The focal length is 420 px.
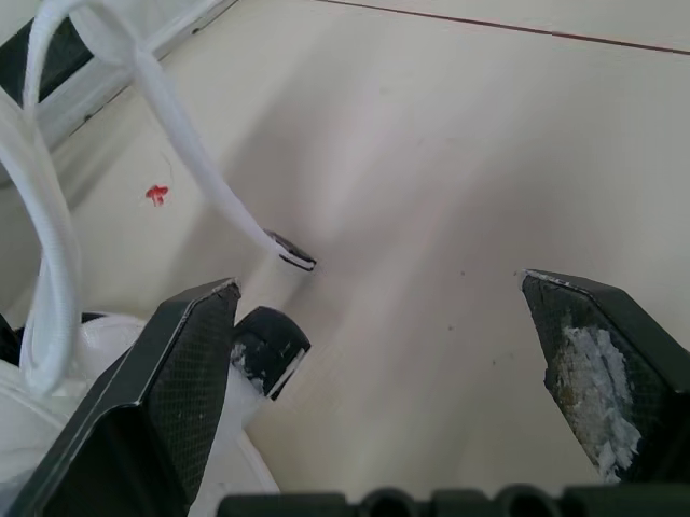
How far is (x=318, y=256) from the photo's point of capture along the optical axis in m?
0.162

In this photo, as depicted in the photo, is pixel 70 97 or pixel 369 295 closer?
pixel 369 295

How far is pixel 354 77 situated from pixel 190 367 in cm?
17.0

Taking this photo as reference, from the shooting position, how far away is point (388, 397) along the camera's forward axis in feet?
0.424

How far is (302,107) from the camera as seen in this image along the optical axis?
0.669ft

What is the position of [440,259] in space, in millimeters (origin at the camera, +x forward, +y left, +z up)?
(144, -32, 1)

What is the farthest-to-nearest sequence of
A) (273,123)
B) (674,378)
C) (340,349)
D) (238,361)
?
(273,123)
(340,349)
(238,361)
(674,378)

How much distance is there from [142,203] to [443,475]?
193 millimetres

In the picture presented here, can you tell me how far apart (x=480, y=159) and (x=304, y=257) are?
0.247 feet

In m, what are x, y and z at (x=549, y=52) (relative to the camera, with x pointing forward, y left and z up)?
(0.168, -0.082, 0.085)

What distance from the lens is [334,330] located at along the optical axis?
5.75 inches

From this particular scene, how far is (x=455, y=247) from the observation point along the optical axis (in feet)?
0.474

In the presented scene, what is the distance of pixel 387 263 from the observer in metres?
0.150

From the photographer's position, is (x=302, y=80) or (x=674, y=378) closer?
(x=674, y=378)

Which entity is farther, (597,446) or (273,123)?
(273,123)

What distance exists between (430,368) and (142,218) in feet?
0.544

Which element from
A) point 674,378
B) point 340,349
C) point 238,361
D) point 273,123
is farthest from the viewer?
point 273,123

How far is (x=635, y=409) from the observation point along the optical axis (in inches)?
2.51

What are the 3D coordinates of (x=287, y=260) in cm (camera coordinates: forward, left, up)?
(16.5, 2.4, 0.1)

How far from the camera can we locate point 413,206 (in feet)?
0.520

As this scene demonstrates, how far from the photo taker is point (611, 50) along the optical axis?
160 mm

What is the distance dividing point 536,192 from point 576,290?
7.1 centimetres

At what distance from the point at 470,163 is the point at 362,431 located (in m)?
0.102
